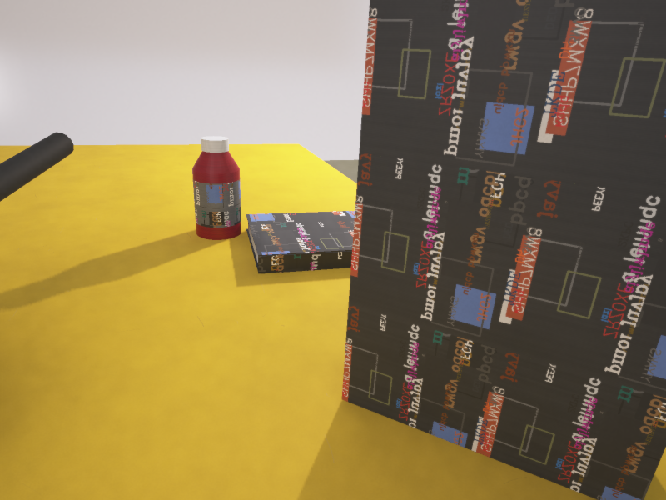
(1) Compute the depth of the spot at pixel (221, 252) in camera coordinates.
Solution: 499 millimetres
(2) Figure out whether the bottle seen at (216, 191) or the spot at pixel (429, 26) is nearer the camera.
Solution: The spot at pixel (429, 26)
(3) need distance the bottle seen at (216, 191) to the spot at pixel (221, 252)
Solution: 69 millimetres
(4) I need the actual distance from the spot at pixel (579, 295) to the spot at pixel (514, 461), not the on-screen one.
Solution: 102 millimetres
